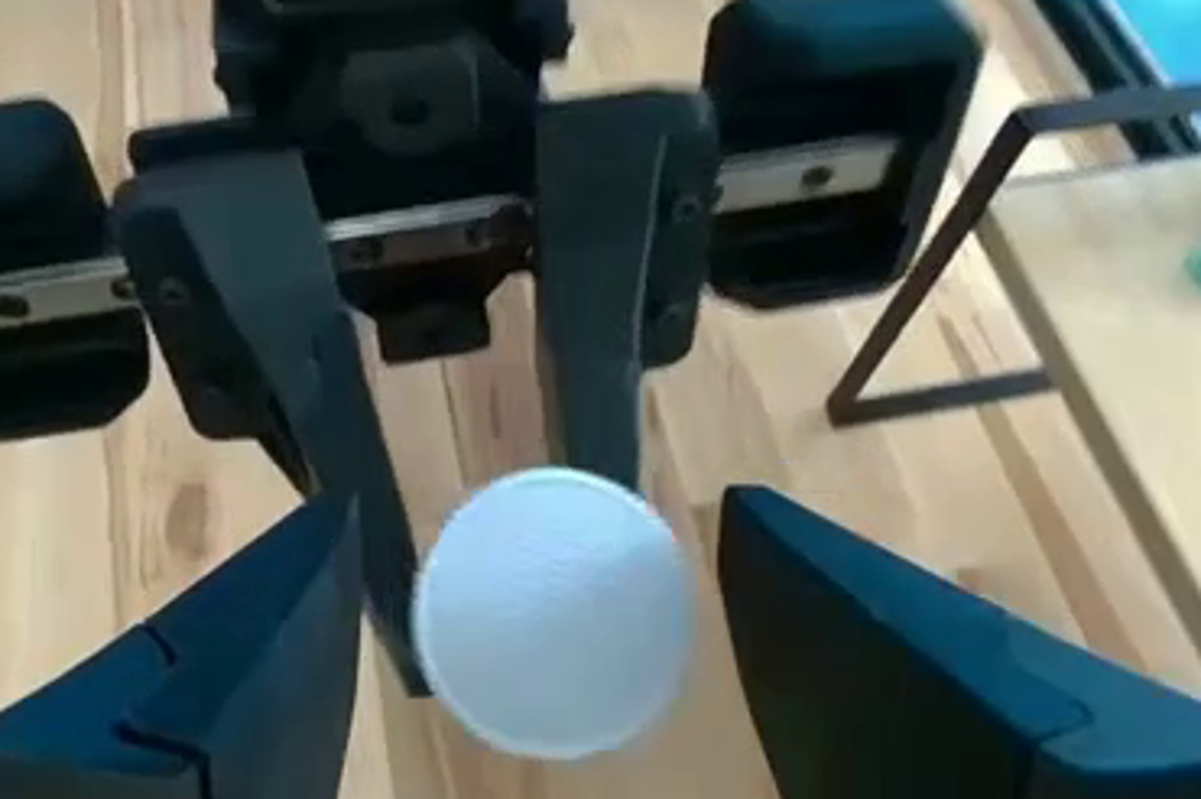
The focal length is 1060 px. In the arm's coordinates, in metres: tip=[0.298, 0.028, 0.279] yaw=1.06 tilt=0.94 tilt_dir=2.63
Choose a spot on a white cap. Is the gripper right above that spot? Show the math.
White cap: pixel (550, 618)
Going straight down, the gripper lands at: (561, 528)
Offset right in the image ≈ -0.002 m
Offset up in the image ≈ -0.010 m
Image right, in the arm's axes = (cos(yaw), sin(yaw)) = (cos(1.06), sin(1.06)) = (0.489, 0.872)
Image up, in the arm's axes = (-sin(yaw), cos(yaw)) = (-0.872, 0.489)
Move = offset right × image right + offset up × image up = -0.002 × (0.489, 0.872) + (-0.010) × (-0.872, 0.489) = (0.008, -0.007) m
New position = tip + move = (0.298, 0.028) + (0.008, -0.007) = (0.306, 0.021) m
Length of the move = √(0.008² + (-0.007)²) = 0.011 m
Lined up (within 0.02 m)? 0.011 < 0.02, so yes
